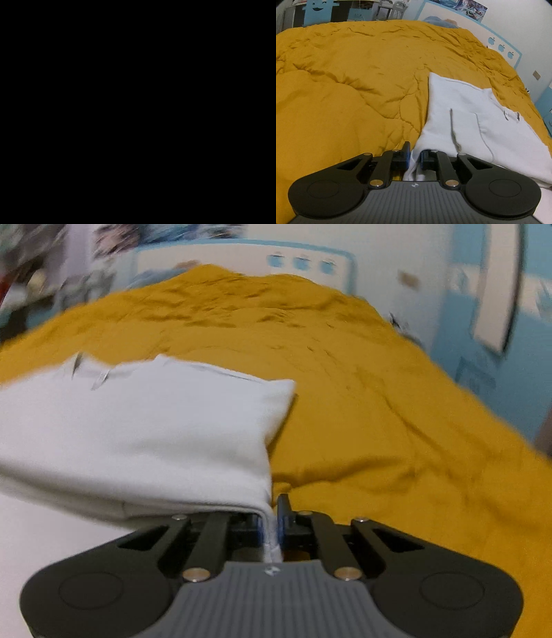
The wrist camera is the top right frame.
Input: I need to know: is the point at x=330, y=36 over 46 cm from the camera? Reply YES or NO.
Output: NO
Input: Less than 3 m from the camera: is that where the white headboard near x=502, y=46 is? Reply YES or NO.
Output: YES
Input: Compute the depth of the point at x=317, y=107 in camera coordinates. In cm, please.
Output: around 11.3 cm
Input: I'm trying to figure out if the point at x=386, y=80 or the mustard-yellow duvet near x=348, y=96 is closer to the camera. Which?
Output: the mustard-yellow duvet near x=348, y=96
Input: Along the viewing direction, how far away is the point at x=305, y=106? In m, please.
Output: around 0.107 m
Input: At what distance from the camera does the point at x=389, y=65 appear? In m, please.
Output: around 0.250 m
